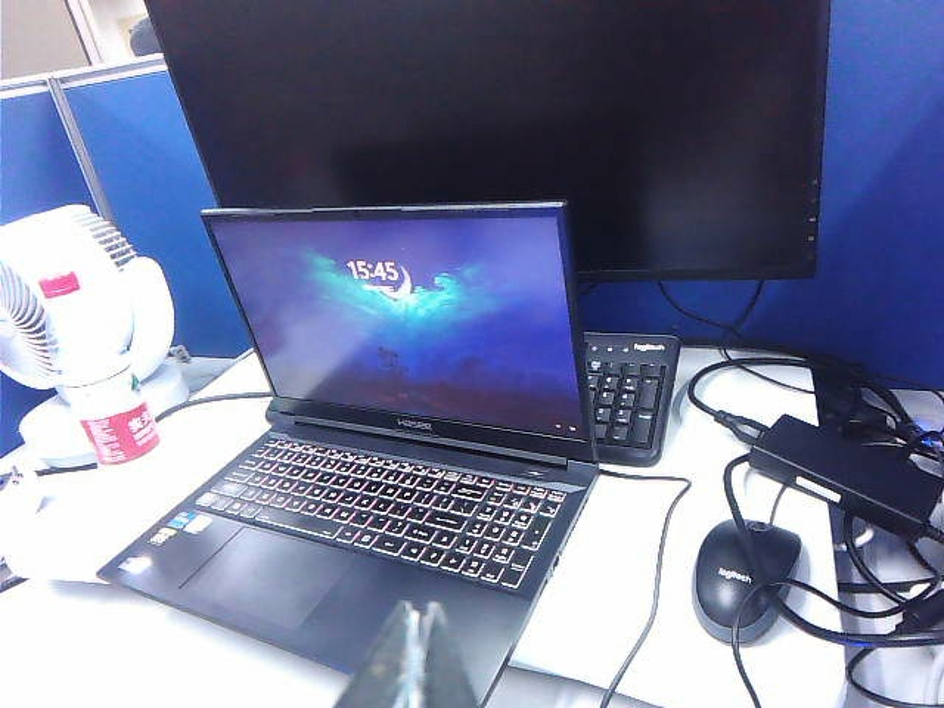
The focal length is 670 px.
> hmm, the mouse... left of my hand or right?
right
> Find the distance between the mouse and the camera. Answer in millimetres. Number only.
432
